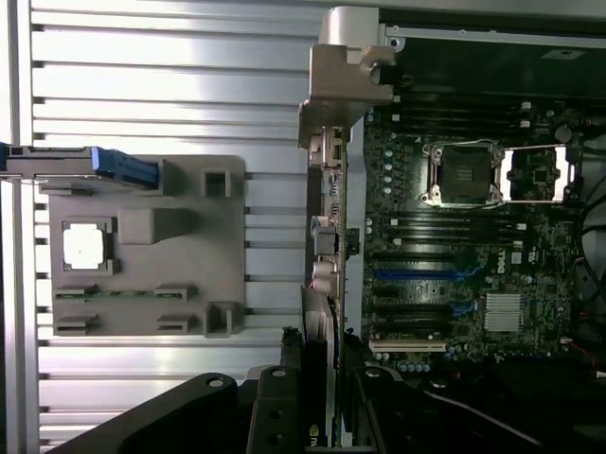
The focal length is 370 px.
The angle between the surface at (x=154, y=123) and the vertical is 90 deg.
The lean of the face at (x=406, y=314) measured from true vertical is 89 deg.
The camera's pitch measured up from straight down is 3 deg.
